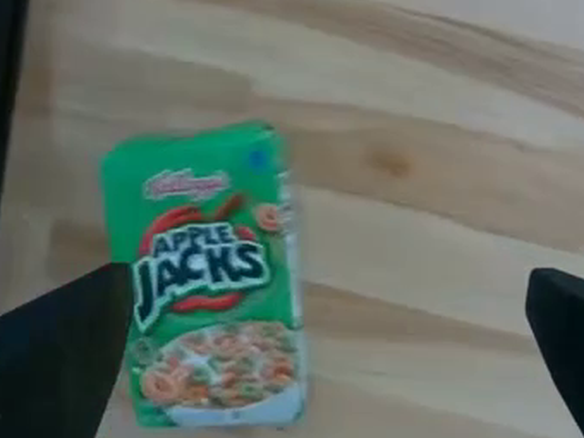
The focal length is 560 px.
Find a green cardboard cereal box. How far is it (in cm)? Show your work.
Location: (198, 203)
Edges: (190, 138), (223, 425)
Apparent size = sqrt((223 - 190)^2 + (425 - 138)^2) = 289 px
Real size: about 12.3 cm
Depth = focal length * real size / apparent size = 560 * 12.3 / 289 = 23.8 cm
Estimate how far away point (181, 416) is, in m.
0.240
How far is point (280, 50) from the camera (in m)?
0.254
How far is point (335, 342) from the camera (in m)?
0.273
